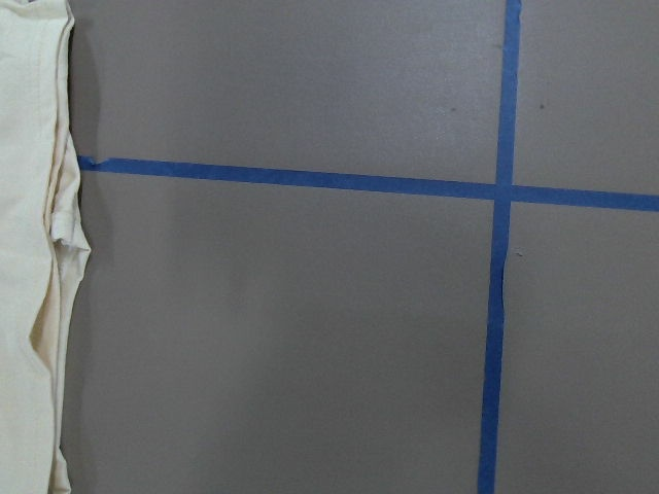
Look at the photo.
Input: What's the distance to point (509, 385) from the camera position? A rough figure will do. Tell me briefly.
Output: Roughly 11 inches from the viewpoint.
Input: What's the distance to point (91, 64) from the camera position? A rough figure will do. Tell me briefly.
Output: Roughly 13 inches from the viewpoint.
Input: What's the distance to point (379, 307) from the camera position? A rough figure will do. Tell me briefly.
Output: Roughly 11 inches from the viewpoint.
